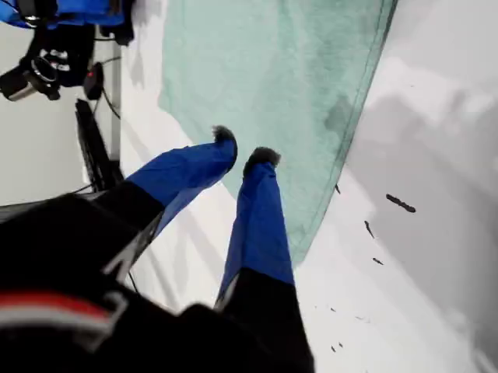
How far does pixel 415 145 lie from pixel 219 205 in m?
0.191

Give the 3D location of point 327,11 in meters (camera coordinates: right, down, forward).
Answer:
(0.041, -0.090, 0.197)

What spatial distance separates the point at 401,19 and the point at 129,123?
0.438 meters

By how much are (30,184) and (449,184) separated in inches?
43.36

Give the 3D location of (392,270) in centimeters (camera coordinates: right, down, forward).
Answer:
(7.0, 4.1, 18.6)

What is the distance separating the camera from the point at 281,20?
0.228 meters

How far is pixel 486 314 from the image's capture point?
15.3 cm

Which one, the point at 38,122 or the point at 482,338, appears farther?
the point at 38,122

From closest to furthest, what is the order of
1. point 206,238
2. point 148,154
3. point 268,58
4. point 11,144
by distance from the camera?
point 268,58
point 206,238
point 148,154
point 11,144

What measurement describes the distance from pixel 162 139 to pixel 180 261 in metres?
0.142

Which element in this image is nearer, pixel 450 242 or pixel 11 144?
pixel 450 242

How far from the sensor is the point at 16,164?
3.300 ft

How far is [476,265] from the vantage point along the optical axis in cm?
15.4

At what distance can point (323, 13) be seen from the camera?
0.199 meters

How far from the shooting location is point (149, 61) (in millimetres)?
449

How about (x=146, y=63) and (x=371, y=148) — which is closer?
(x=371, y=148)

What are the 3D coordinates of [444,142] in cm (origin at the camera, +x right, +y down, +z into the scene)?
(8.1, -1.8, 15.8)

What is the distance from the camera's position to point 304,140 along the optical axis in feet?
0.737

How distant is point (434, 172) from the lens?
163mm

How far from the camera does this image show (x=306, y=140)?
22.3cm

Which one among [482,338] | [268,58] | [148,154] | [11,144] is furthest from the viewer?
[11,144]

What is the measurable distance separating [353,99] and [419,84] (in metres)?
0.034
